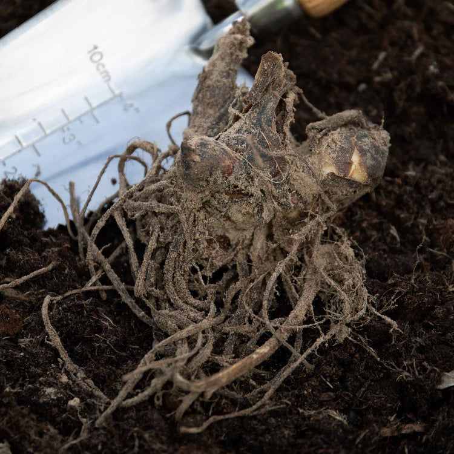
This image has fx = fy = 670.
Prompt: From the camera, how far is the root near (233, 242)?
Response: Relative to the camera, the root near (233, 242) sits at a depth of 23.5 cm.

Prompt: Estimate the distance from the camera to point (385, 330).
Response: The depth of point (385, 330) is 22.3 cm.

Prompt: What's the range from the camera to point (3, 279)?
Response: Looking through the camera, point (3, 279) is about 23.1 cm away.

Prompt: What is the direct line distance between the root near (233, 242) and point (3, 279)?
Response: As the crow flies, the root near (233, 242) to point (3, 279) is 8.0 cm.

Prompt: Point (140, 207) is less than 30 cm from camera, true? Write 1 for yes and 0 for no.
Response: 1

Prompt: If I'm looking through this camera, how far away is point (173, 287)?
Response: The distance from the camera to point (173, 287) is 22.6 cm.

